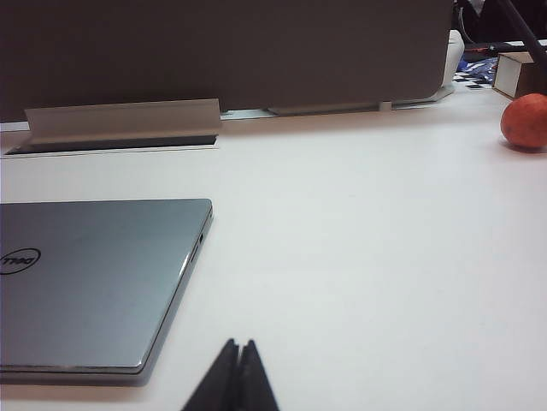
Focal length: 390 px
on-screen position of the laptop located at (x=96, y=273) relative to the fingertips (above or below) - above
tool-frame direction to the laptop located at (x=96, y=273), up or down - down
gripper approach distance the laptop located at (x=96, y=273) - 19.5 centimetres
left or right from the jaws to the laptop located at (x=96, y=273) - left
